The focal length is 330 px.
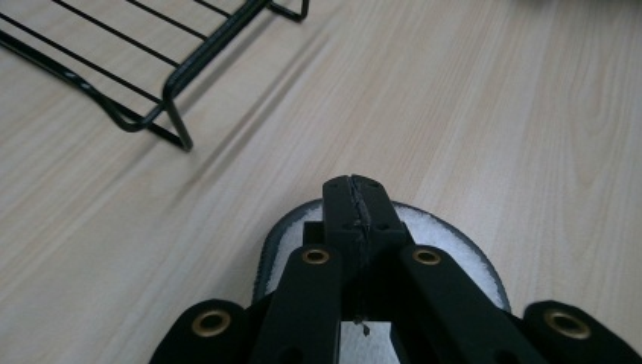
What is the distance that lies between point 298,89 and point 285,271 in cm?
13.0

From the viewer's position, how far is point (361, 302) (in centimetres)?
8.2

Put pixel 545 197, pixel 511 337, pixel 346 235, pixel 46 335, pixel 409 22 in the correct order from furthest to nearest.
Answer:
pixel 409 22, pixel 545 197, pixel 46 335, pixel 346 235, pixel 511 337

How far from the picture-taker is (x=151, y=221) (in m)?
0.137

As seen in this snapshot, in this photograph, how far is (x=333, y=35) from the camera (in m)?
0.199

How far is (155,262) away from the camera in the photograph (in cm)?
13.1

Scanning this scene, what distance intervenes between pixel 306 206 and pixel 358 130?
65 mm

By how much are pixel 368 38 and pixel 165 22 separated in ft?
0.388

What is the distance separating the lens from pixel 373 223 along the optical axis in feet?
0.269

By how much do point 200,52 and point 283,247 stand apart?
0.079 metres

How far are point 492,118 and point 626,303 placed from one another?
0.107 metres

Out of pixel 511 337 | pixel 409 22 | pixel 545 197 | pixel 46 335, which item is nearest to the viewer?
pixel 511 337

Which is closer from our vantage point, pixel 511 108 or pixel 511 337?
pixel 511 337

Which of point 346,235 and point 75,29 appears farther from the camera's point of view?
point 75,29

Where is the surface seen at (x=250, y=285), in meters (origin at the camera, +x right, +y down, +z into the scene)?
(-0.028, 0.041, 0.132)

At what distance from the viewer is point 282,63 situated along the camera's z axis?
0.184 meters

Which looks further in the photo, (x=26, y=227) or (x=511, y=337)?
(x=26, y=227)

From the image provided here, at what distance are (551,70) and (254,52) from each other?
0.186 m

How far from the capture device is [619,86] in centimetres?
21.1

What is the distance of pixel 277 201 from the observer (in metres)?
0.148

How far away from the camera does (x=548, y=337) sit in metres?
0.053

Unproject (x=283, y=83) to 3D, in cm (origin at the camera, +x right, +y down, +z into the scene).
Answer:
(-2.0, -5.3, 17.8)

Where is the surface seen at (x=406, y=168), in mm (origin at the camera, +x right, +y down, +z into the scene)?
(43, -7, 165)
